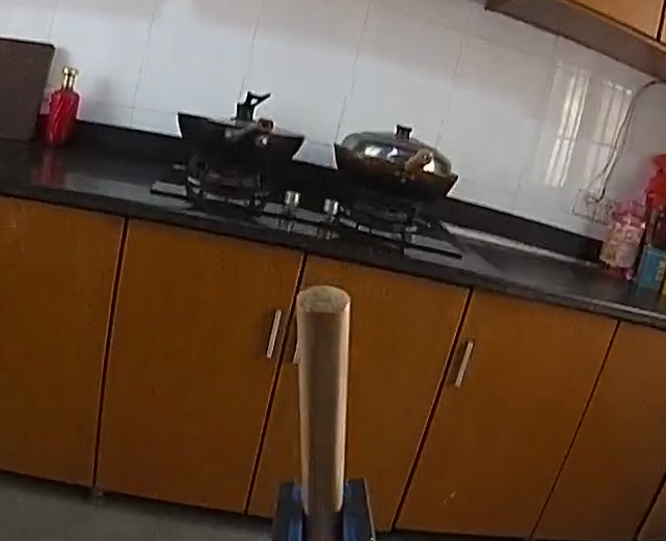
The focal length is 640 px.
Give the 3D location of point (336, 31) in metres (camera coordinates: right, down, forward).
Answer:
(0.010, -0.675, 1.723)

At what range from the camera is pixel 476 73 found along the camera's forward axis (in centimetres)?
180.7

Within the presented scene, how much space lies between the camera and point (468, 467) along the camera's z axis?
4.868 feet

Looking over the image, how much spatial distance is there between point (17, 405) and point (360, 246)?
83.6 centimetres

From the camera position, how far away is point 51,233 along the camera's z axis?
3.955ft

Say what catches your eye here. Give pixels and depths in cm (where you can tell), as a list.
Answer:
- kitchen counter [77, 174]
- wooden chopstick [323, 393]: 10.0 cm

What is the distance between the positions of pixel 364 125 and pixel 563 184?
2.169ft

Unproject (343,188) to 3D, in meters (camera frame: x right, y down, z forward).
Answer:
(0.026, -0.205, 1.589)

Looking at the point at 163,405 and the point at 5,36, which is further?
the point at 5,36

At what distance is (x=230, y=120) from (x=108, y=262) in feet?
1.324

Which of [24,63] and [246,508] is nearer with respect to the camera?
[246,508]

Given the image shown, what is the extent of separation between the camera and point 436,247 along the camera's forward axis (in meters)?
1.511

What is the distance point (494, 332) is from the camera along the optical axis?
139.6cm

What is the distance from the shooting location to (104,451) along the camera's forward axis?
4.412 ft

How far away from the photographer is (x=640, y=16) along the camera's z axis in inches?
57.57

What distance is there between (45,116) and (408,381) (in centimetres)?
120.4

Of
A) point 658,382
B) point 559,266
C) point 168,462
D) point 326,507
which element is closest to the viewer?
point 326,507

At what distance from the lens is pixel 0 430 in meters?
1.297
